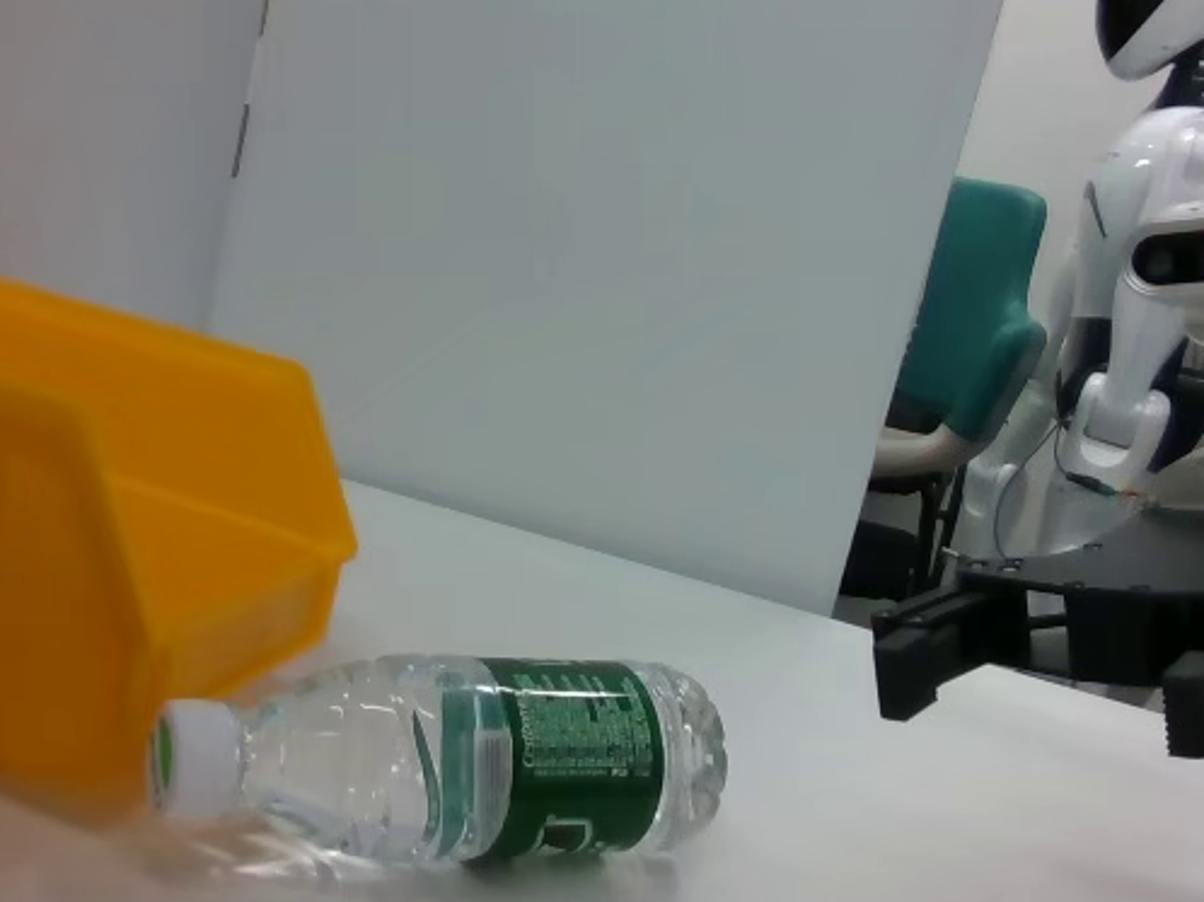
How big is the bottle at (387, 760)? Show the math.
Actual span ≈ 17.9 cm
Endpoints: (151, 760), (726, 760)
Span in the image = 726 - 151 = 575 px
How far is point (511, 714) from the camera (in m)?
0.427
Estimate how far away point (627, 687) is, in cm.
45.7
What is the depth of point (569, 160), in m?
0.821
